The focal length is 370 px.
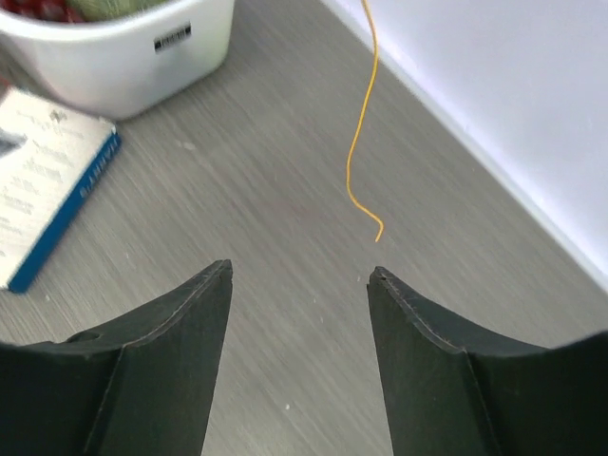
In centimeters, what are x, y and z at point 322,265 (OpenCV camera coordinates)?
(1.9, 4.2, 41.7)

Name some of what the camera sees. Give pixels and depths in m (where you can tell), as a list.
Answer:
- worktop [265,189]: 0.439 m
- yellow wire [349,162]

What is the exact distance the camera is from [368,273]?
16.74 inches

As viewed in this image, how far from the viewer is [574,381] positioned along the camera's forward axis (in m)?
0.042

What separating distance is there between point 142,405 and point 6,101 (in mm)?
445

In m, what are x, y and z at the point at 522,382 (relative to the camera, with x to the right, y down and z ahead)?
(0.029, 0.021, 0.049)

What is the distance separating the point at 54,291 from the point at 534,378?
16.01 inches

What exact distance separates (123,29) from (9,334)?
28.5cm

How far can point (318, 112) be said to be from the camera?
1.641 ft

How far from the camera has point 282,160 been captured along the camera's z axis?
460mm

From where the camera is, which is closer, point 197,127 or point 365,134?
point 197,127

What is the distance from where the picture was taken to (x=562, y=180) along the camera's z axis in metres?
0.494

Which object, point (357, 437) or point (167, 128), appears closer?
point (357, 437)

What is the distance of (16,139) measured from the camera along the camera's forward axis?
36.5cm

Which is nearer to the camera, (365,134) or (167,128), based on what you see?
(167,128)

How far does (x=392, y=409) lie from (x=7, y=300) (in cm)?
37.8

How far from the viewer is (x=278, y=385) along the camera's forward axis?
36.0 cm

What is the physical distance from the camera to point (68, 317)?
0.344 metres
